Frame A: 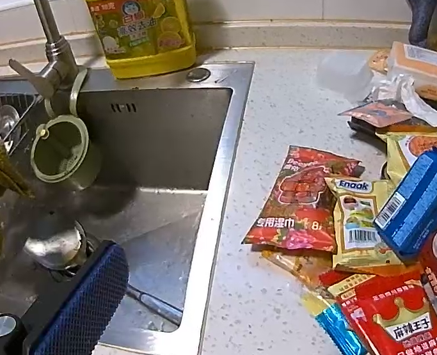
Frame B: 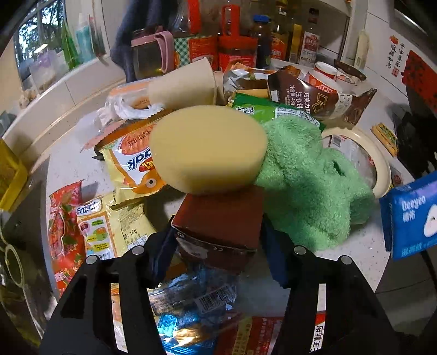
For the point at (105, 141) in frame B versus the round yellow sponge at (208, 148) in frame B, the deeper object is the point at (105, 141) in frame B.
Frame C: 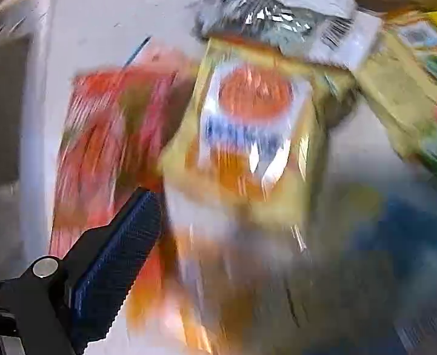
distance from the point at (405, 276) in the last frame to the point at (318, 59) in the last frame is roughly 13.8cm
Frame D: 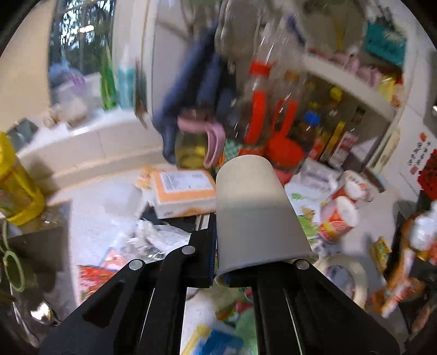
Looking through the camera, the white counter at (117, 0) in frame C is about 31.1cm away.
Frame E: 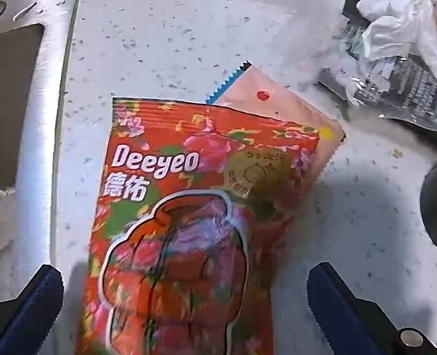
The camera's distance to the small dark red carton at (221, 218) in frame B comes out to 9.6cm.
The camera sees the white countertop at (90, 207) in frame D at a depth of 26.9cm.
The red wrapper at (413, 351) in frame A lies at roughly 24.7cm from the camera.
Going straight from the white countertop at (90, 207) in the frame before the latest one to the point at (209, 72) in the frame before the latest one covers 36.3cm.
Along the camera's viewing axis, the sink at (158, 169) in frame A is 70.0cm out.
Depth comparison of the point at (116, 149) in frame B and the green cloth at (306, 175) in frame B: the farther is the point at (116, 149) in frame B.
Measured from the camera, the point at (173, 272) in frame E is 9.8cm away.
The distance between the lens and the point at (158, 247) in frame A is 66.2cm.
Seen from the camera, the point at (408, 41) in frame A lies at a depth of 55.1cm.
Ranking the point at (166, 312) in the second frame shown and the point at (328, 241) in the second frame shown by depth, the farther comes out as the point at (328, 241) in the second frame shown.
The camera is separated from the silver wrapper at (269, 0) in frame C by 22.8cm.
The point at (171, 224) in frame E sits 10.5cm from the camera.
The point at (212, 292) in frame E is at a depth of 9.6cm.
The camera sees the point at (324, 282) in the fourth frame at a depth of 5.4cm.
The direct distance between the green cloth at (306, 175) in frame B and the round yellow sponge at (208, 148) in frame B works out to 7.3cm.
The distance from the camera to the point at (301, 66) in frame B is 36.1cm.
